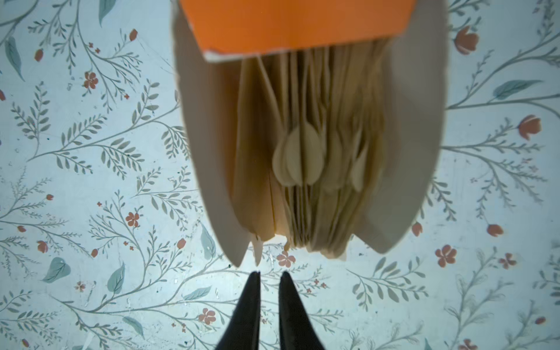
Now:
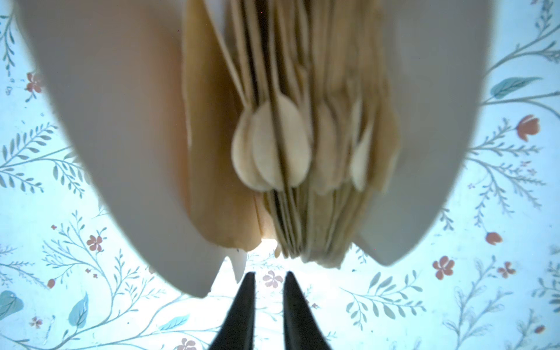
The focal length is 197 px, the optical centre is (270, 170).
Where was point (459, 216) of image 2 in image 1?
[461, 208]
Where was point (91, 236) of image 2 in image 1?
[130, 213]
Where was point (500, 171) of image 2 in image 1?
[501, 166]
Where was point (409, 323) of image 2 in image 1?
[412, 307]
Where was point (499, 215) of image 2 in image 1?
[500, 208]
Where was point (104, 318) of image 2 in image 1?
[137, 286]
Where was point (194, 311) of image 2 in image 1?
[215, 284]
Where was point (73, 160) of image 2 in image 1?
[119, 146]
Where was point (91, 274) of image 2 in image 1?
[128, 246]
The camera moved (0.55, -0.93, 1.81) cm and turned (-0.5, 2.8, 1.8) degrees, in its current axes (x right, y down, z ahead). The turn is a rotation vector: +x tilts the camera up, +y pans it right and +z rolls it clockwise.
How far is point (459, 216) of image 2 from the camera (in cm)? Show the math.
Match in image 1: (461, 208)
Lens distortion: small
Corrected for the turn = (461, 208) rotated by (0.5, -2.8, -1.8) degrees = (444, 199)
Parallax in y = 199 - 216 = -17 px
Pixels from centre = 199 - 170 = 29 px
Depth = (focal length * move down - pixels from centre * move ahead) / parallax = (197 * (-0.93) - 29 * 1.81) / (-17) = (-183.21 - 52.49) / (-17) = -235.7 / (-17) = 13.9 cm
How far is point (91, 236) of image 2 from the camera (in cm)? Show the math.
Match in image 1: (130, 213)
Lens distortion: small
Corrected for the turn = (130, 213) rotated by (0.5, -2.8, -1.8) degrees = (117, 217)
Parallax in x = 117 - 91 = 26 px
Pixels from centre = 117 - 270 = -153 px
Depth = (focal length * move right - pixels from centre * move ahead) / parallax = (197 * 0.55 - (-153) * 1.81) / 26 = (108.35 - (-276.93)) / 26 = 385.28 / 26 = 14.8 cm
